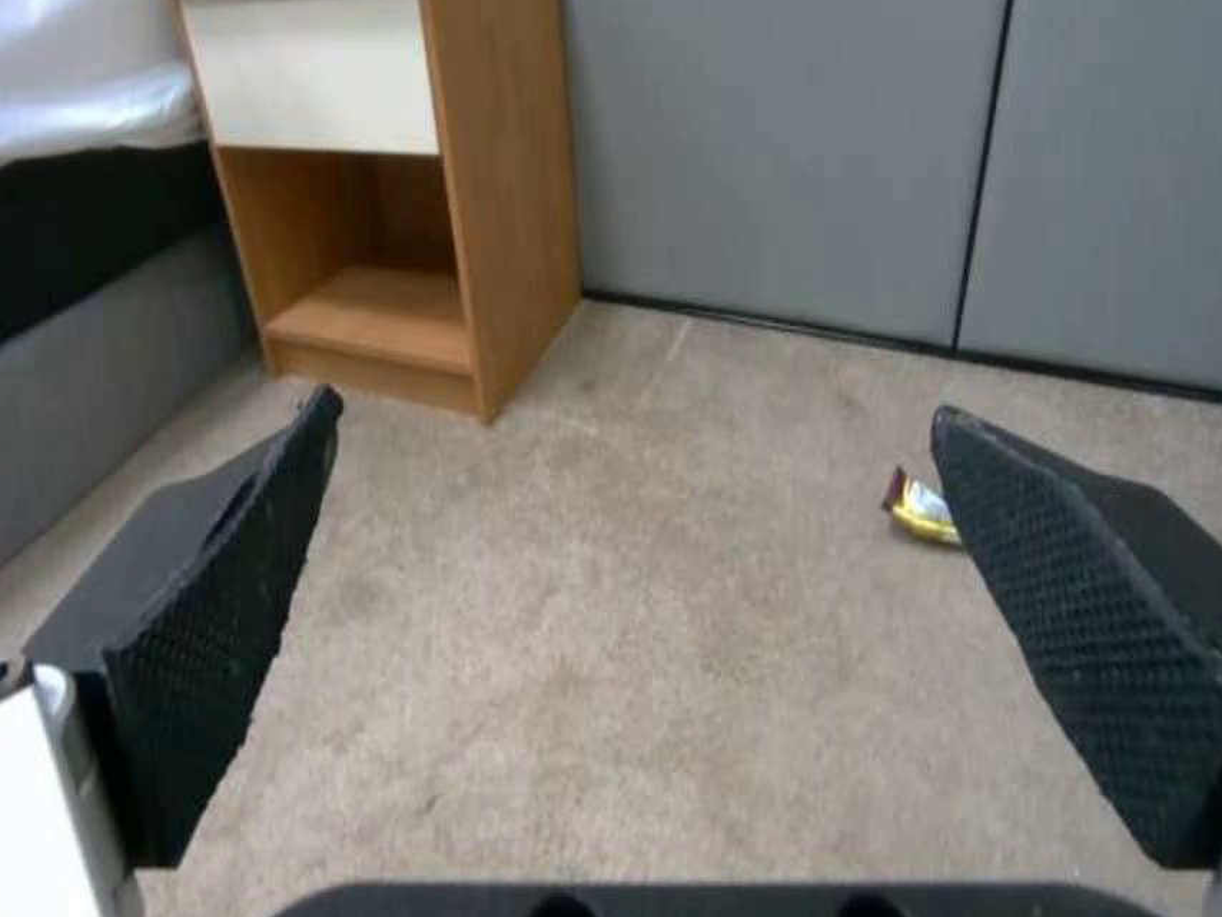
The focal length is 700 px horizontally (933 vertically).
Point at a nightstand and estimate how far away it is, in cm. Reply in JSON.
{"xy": [381, 77], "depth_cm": 77.1}
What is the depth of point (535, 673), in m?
0.64
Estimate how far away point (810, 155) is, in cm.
91.0
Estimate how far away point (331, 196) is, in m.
1.13
